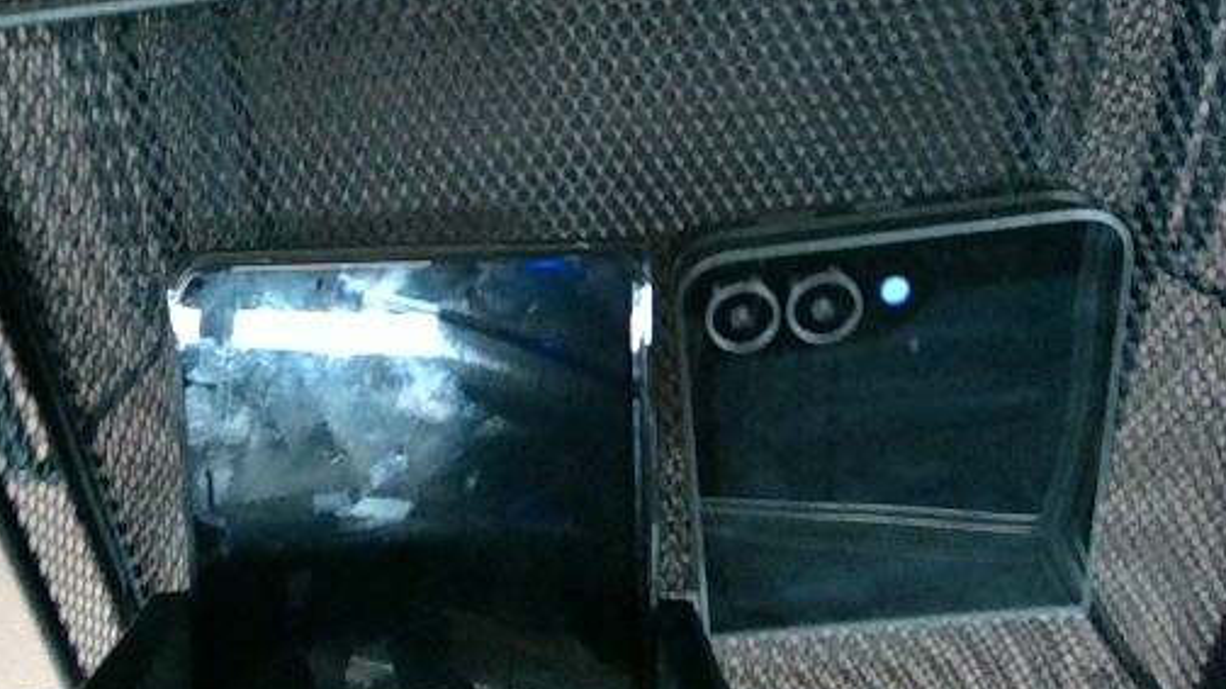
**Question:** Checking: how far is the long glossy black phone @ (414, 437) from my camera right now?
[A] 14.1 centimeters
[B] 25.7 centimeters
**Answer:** A

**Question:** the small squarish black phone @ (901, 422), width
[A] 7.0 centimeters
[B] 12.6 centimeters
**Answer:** A

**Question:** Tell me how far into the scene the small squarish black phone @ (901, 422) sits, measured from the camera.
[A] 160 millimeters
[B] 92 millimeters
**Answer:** A

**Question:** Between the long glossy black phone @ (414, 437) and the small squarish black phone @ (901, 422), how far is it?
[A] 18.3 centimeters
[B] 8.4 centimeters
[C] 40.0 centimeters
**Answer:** B

